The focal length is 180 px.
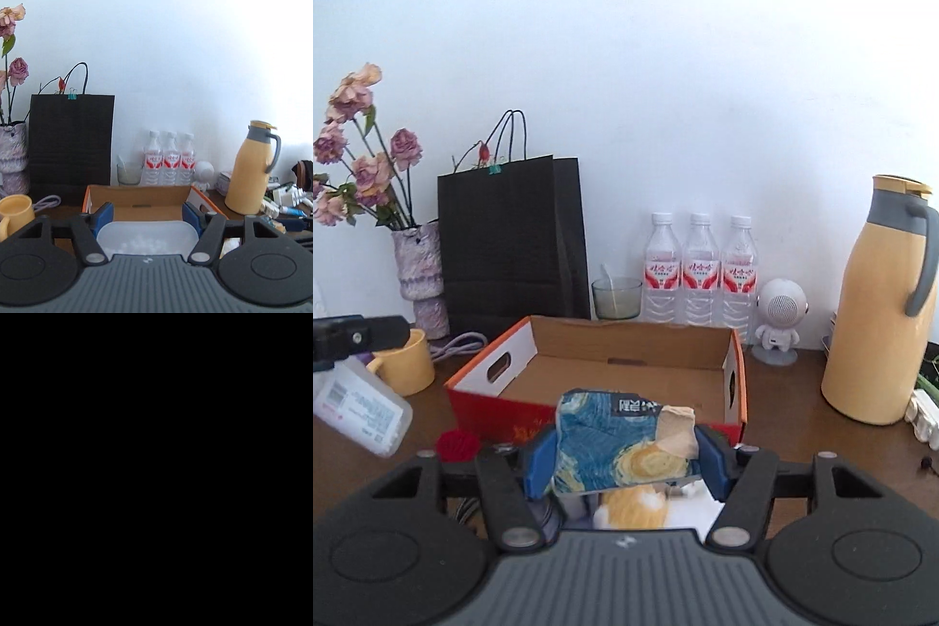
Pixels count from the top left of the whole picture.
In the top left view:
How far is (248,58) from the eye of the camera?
635 mm

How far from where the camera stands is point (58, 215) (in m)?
0.427

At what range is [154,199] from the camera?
1.810 feet

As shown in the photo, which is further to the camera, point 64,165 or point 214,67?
point 214,67

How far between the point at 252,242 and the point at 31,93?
2.182ft

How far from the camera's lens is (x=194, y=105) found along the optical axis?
0.633 m

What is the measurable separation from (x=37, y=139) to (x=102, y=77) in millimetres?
283

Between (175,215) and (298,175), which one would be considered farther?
(298,175)

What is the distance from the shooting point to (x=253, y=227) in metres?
0.084

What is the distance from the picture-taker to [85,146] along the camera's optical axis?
0.466 metres

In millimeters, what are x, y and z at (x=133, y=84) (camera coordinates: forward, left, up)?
(562, 75, 241)

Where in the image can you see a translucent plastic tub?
[147,237]

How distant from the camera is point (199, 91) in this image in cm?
62.3

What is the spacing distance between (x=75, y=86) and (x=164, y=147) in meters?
0.359

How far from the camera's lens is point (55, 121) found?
43.3cm

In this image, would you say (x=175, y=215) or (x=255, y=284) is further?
(x=175, y=215)

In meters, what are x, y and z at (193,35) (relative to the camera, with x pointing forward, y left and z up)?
(0.559, -0.143, 0.457)

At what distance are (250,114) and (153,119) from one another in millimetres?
439
